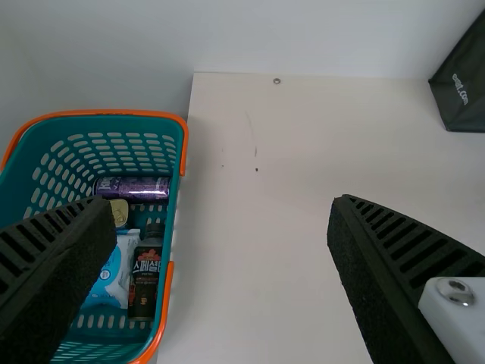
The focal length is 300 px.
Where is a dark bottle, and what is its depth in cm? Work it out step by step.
Pixel: (145, 277)
Edge pixels: (139, 321), (150, 223)
Size in pixels = sqrt((150 - 139)^2 + (321 - 223)^2) = 99 px
True size: about 16.7 cm
Depth = focal length * true size / size in pixels = 300 * 16.7 / 99 = 50.6 cm
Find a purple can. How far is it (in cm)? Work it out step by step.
Pixel: (133, 188)
Edge pixels: (131, 177), (131, 199)
Size in pixels = 199 - 177 = 22 px
True size: about 4.5 cm
Depth = focal length * true size / size in pixels = 300 * 4.5 / 22 = 61.4 cm
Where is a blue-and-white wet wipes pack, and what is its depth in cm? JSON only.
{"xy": [114, 277], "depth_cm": 50.2}
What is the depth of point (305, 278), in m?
0.425
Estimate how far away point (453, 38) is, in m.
0.530
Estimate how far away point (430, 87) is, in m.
0.600
